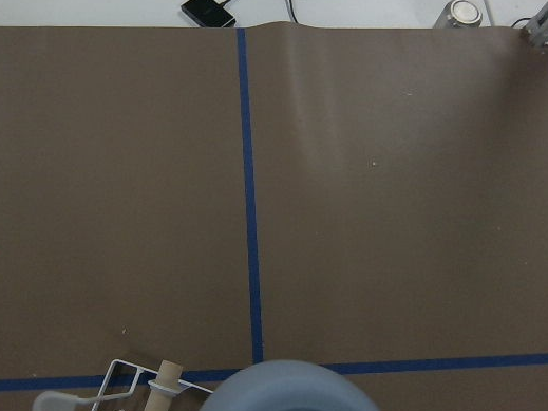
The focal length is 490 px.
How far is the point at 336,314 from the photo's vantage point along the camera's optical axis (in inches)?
19.34

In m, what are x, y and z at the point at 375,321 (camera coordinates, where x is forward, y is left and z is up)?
(0.493, -0.100, -0.115)

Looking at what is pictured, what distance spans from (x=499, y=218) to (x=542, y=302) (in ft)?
0.31

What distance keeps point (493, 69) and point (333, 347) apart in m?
0.39

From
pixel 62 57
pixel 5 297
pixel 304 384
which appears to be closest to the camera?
pixel 304 384

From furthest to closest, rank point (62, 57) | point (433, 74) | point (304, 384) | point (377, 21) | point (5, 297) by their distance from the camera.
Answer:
point (377, 21)
point (433, 74)
point (62, 57)
point (5, 297)
point (304, 384)

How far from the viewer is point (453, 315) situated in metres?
0.50

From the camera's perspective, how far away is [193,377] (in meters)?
0.46

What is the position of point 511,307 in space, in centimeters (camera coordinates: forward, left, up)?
(51.1, -24.2, -10.4)

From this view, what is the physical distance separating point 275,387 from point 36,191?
420 millimetres

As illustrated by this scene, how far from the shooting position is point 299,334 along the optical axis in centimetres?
48.1

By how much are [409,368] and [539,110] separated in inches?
13.66

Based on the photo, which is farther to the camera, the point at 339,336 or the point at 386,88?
the point at 386,88

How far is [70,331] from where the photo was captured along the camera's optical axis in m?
0.46

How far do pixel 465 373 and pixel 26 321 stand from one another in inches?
16.65

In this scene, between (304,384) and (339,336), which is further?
(339,336)

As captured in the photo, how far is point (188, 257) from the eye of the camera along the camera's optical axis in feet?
1.62

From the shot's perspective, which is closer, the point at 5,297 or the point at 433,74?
the point at 5,297

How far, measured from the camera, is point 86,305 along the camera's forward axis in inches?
18.50

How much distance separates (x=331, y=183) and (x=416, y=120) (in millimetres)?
132

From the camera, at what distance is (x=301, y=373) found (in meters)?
0.18

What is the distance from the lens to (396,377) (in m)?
0.48

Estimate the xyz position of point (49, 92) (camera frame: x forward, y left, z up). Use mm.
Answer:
(539, 253, 127)
